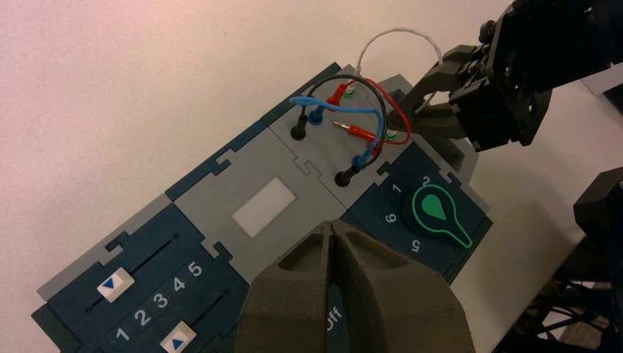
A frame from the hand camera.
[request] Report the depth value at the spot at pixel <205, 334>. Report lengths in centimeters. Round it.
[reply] 22 centimeters.
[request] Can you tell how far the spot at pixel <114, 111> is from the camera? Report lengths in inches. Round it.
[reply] 13 inches.
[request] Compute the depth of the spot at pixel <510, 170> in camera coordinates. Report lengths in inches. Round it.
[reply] 17 inches.
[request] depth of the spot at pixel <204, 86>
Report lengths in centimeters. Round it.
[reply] 37 centimeters.
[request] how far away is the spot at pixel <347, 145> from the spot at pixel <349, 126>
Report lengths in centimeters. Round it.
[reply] 2 centimeters.
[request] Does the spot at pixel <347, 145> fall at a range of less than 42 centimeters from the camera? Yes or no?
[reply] Yes.
